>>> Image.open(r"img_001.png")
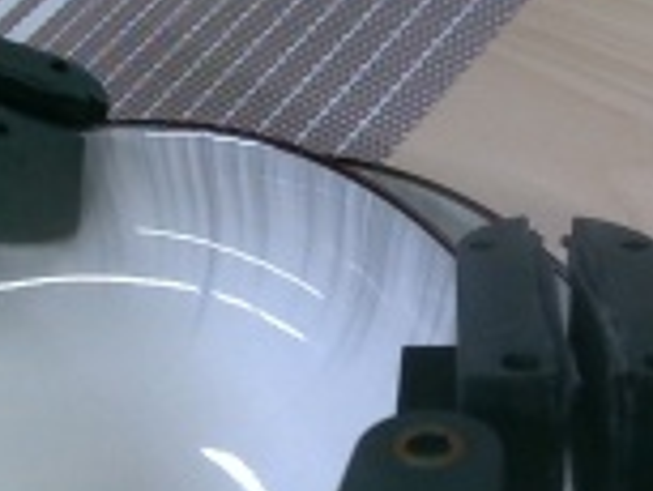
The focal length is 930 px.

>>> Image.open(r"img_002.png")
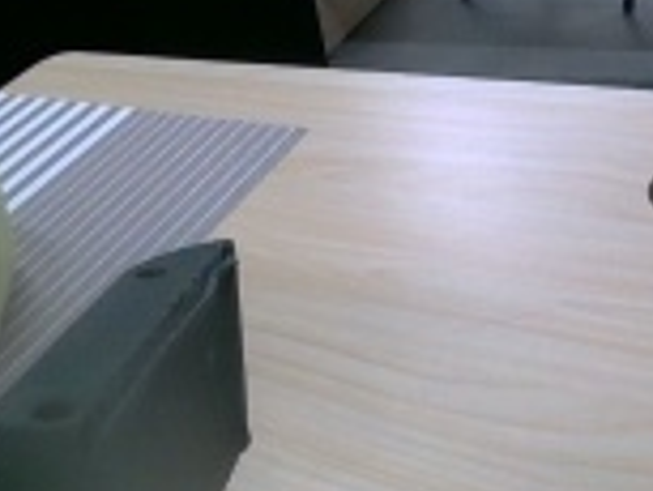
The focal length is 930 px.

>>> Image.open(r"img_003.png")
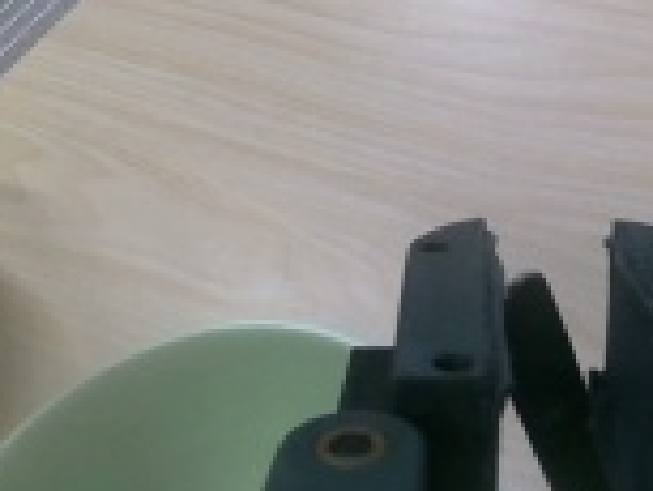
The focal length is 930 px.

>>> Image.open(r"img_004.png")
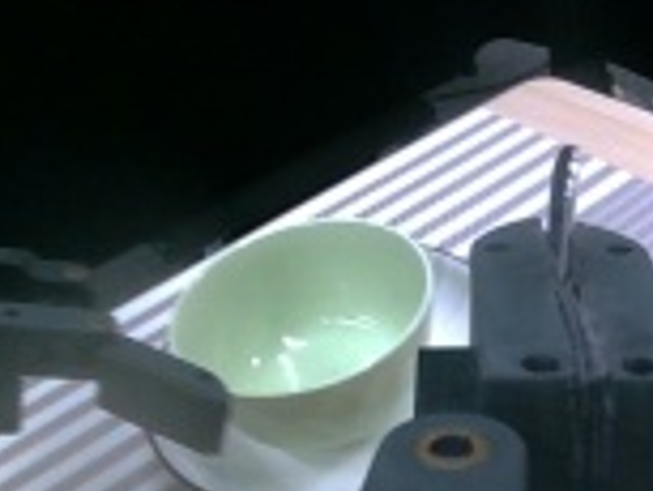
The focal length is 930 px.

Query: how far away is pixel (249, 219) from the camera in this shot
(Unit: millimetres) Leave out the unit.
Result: 1662
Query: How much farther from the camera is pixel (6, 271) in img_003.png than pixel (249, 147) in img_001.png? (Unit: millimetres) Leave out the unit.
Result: 215
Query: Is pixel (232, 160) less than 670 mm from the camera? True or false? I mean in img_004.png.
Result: False.
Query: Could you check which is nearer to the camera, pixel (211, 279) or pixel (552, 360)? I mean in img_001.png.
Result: pixel (552, 360)
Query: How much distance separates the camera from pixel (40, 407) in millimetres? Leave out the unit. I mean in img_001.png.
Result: 182
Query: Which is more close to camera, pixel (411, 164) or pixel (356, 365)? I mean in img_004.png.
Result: pixel (356, 365)
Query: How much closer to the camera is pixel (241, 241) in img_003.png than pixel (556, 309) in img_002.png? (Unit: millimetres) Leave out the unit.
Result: 54
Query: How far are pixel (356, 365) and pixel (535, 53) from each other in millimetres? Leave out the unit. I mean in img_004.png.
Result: 1550
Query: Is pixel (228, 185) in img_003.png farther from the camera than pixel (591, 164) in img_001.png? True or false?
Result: True.
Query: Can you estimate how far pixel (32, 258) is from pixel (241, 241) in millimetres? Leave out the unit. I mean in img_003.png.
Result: 84
